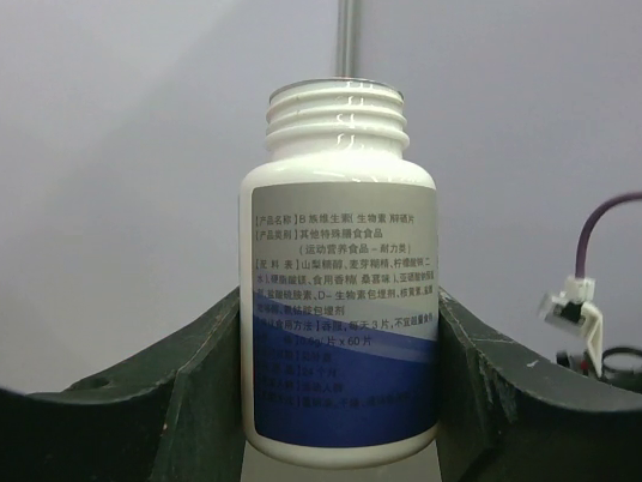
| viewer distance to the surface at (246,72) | 670 mm |
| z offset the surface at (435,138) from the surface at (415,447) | 617 mm |
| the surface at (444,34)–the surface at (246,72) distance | 291 mm |
